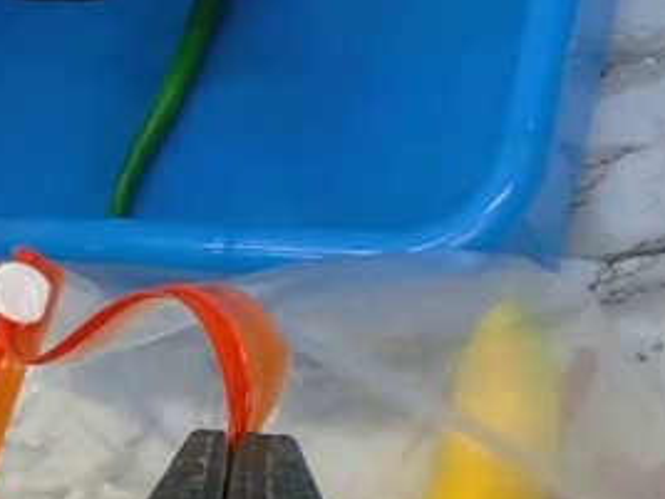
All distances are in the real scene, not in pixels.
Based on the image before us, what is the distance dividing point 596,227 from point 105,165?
0.858ft

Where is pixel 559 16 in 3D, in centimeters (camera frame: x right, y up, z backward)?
(7.1, 7.3, -34.5)

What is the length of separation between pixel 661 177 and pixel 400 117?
0.418 feet

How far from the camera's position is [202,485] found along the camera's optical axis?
11.8 cm

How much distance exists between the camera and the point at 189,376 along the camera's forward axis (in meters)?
0.503

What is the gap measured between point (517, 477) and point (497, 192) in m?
0.086

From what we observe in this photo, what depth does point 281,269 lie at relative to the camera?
0.338 m

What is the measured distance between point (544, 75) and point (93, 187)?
297mm

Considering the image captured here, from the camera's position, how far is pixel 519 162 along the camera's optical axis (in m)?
0.326

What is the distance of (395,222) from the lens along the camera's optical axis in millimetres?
491

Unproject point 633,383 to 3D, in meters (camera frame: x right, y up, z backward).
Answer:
(0.114, -0.051, -0.410)

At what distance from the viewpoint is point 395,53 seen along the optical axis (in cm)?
53.5

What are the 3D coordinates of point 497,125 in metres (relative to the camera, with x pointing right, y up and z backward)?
(0.073, 0.055, -0.489)

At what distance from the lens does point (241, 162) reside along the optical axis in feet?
1.796

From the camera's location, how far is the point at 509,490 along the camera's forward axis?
1.054ft

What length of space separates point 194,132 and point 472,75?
15.3cm

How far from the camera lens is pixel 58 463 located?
20.22 inches
